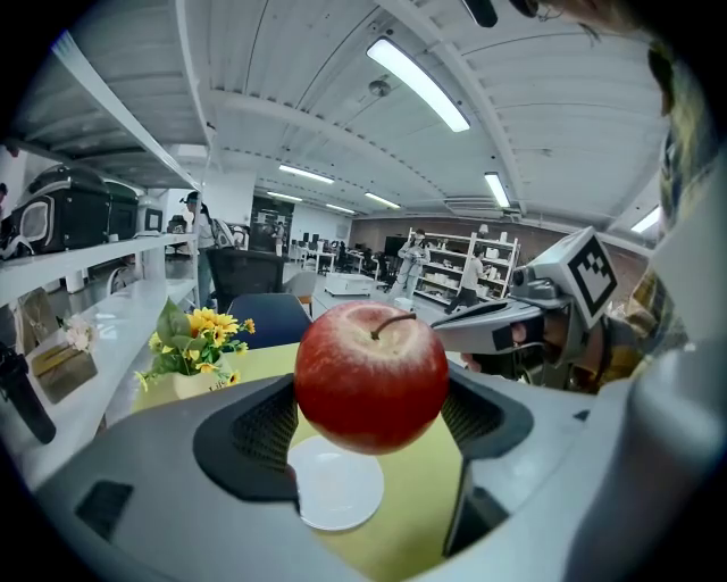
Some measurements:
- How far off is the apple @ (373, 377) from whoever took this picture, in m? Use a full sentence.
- The camera sees the apple @ (373, 377) at a depth of 0.05m.
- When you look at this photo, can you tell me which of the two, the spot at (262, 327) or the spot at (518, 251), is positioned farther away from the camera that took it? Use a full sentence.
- Ranking the spot at (262, 327) and the spot at (518, 251) by depth, the farther comes out as the spot at (518, 251).
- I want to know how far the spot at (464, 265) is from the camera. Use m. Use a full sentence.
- The picture puts the spot at (464, 265) at a depth of 3.79m.
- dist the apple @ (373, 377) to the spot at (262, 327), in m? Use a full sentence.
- The real-world distance between the apple @ (373, 377) and the spot at (262, 327) is approximately 0.73m.
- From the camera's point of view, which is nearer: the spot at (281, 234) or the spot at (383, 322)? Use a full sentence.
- Weighing the spot at (281, 234) against the spot at (383, 322) for camera distance, the nearer is the spot at (383, 322).
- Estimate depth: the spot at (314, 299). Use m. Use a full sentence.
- From where the picture was taken, the spot at (314, 299) is about 3.06m away.
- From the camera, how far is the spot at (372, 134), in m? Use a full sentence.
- The spot at (372, 134) sits 2.14m from the camera.
